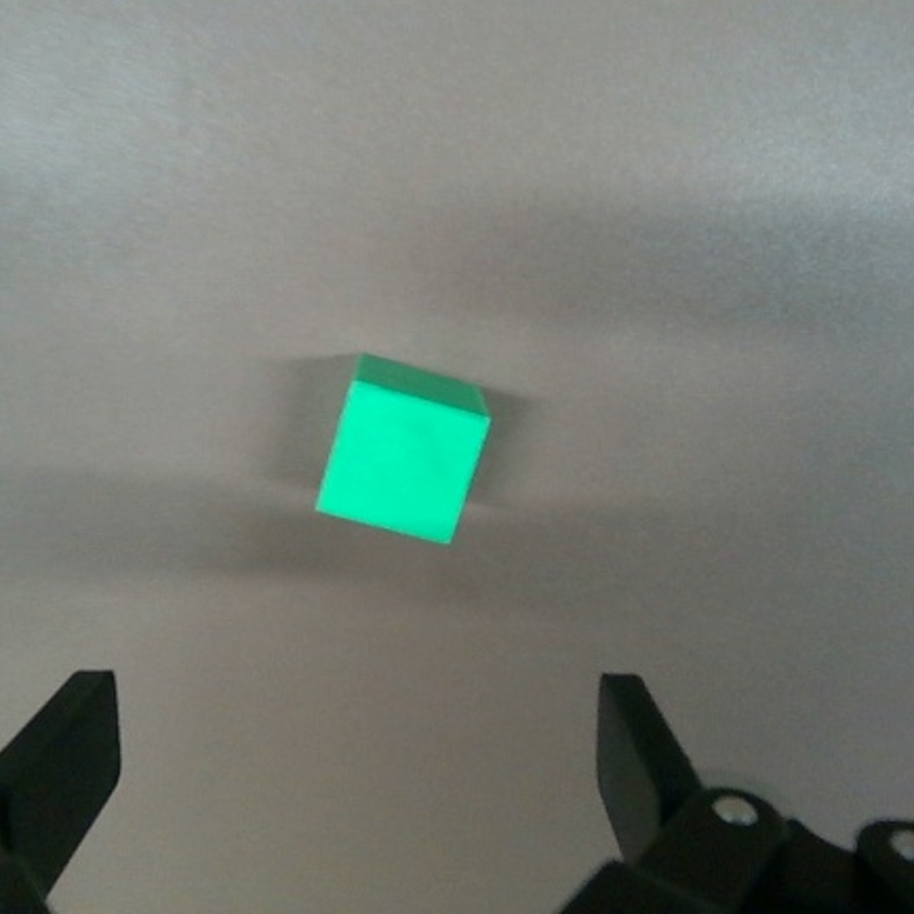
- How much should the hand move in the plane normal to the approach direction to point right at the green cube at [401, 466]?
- 8 mm right and 45 mm up
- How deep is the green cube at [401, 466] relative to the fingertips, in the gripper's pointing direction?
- 53 mm
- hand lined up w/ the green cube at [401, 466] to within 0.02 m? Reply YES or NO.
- NO
